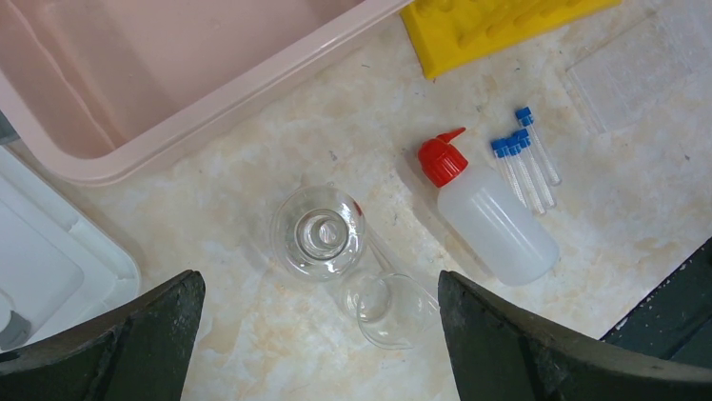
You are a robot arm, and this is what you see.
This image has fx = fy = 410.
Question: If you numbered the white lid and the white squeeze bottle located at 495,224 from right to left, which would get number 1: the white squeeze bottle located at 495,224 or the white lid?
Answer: The white squeeze bottle.

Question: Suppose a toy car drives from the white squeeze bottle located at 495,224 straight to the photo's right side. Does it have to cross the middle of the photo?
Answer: No.

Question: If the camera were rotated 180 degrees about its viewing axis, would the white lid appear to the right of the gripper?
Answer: Yes.

